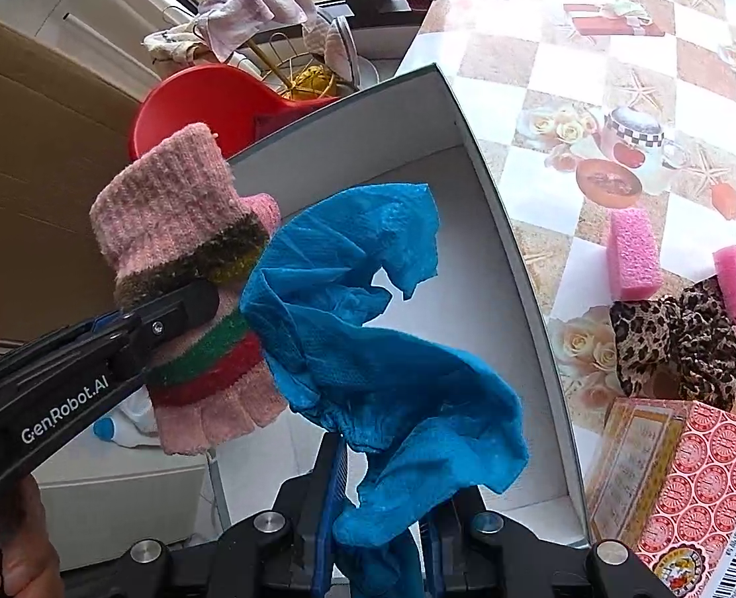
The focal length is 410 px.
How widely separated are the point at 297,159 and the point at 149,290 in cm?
17.6

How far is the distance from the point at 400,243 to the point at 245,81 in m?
0.720

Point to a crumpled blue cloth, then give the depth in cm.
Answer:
(374, 337), 10.3 cm

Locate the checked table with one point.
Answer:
[673,32]

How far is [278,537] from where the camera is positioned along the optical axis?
0.070 meters

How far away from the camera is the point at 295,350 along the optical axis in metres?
0.119

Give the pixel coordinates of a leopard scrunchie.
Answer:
(678, 337)

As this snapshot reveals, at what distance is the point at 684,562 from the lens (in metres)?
0.084

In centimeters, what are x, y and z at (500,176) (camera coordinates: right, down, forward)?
(10.2, -9.7, 29.8)

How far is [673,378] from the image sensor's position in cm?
19.8

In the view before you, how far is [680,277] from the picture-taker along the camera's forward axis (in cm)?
22.7

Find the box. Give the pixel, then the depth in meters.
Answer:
[481, 165], 0.209 meters

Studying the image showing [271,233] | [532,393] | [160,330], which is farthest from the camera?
[532,393]

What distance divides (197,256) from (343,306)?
0.075m

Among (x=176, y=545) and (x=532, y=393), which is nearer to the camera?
(x=532, y=393)

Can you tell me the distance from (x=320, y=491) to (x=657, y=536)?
11.2cm

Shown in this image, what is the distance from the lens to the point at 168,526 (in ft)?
3.088

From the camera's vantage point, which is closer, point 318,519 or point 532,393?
point 318,519

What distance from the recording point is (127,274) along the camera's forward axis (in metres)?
0.153

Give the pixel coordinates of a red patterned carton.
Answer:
[719, 481]

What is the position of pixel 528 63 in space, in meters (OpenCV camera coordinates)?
(0.141, -0.217, 0.305)

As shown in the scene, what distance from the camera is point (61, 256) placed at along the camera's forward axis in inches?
27.30
